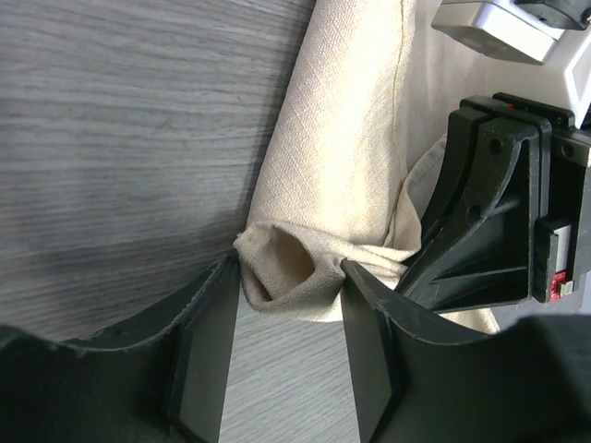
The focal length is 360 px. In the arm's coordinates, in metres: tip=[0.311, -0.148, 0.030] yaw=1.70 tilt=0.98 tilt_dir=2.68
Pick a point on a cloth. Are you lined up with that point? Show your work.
Cloth: pixel (337, 197)
Going straight down, the gripper lands at: (281, 266)
Gap right in the image ≈ 0.036 m
Gap up in the image ≈ 0.027 m
Image right, in the arm's axes = (cos(yaw), sin(yaw)) = (cos(1.70), sin(1.70)) = (-0.129, 0.992)
Image up, in the arm's axes = (-sin(yaw), cos(yaw)) = (-0.992, -0.129)
Move = gap right · image right + gap up · image up = 0.036 · (-0.129, 0.992) + 0.027 · (-0.992, -0.129) = (-0.031, 0.032) m
New position = tip + move = (0.311, -0.148) + (-0.031, 0.032) = (0.280, -0.116) m
Length of the move = √((-0.031)² + 0.032²) = 0.045 m
Lined up (within 0.02 m)? 0.045 ≥ 0.02, so no
